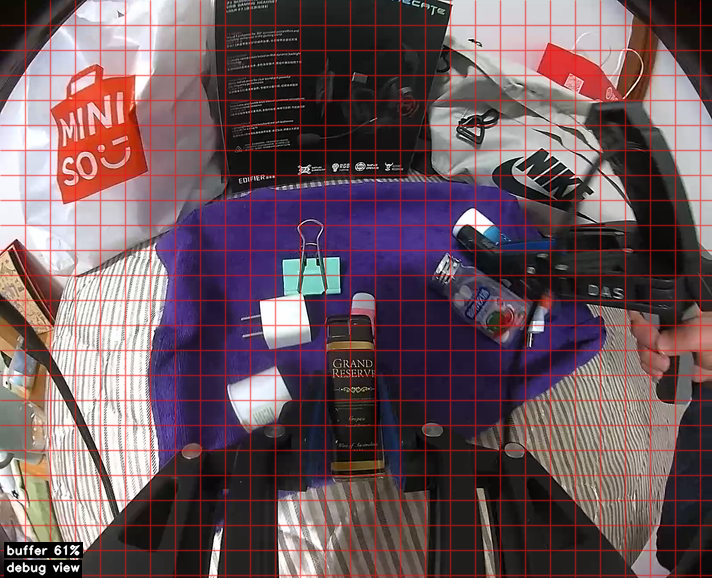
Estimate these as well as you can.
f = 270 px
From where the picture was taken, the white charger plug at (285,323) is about 15.5cm away.
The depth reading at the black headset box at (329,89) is 18.7cm.
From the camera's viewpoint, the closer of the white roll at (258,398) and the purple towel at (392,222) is the white roll.
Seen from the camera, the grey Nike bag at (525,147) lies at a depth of 21.4cm.
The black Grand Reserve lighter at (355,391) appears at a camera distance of 11.2cm.
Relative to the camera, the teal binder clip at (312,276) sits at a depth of 18.9cm.
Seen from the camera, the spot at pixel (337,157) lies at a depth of 25.6cm.
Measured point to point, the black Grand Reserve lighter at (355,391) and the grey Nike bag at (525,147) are 29.9cm apart.
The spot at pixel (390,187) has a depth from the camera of 22.9cm.
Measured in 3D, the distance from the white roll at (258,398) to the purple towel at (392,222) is 18.8cm.
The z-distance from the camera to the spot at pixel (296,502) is 12.8cm.
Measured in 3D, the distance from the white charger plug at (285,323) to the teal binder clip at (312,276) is 4.7cm.
